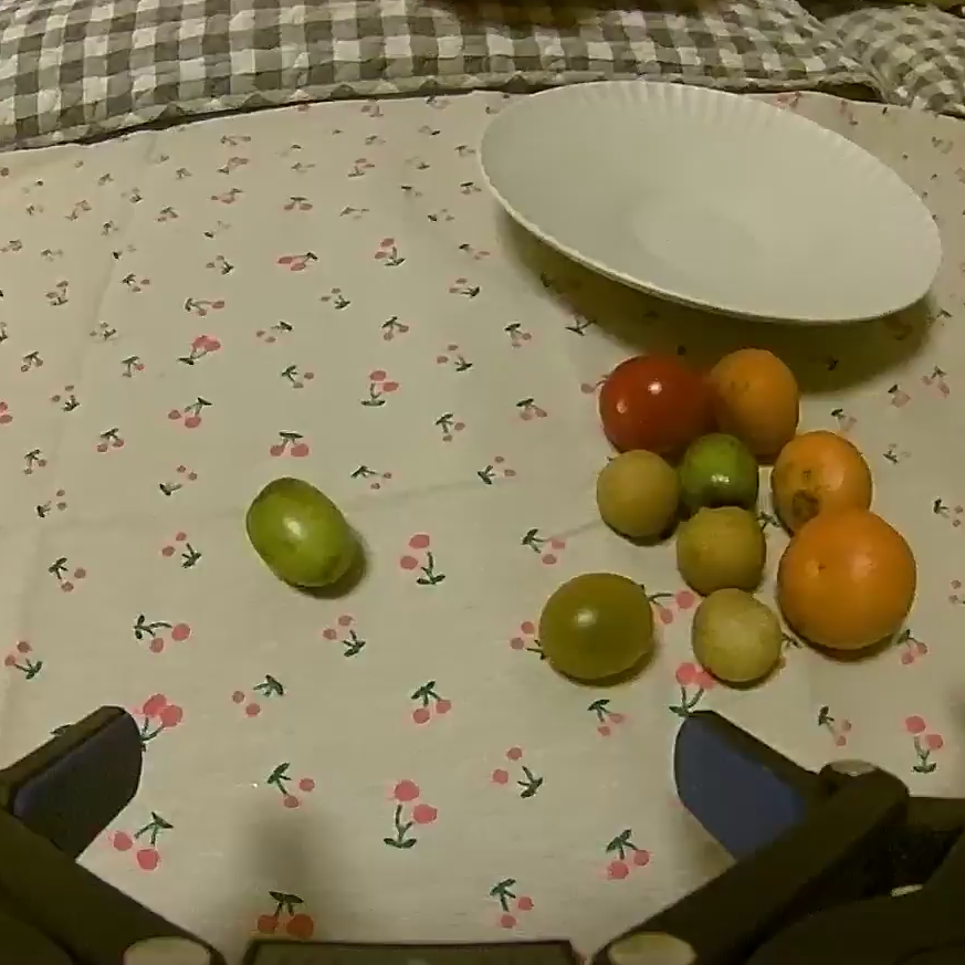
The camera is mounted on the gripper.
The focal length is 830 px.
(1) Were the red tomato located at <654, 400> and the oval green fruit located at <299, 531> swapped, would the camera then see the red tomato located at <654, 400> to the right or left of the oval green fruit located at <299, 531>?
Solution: Left
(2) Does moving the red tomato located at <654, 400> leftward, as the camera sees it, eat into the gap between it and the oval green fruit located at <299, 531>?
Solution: Yes
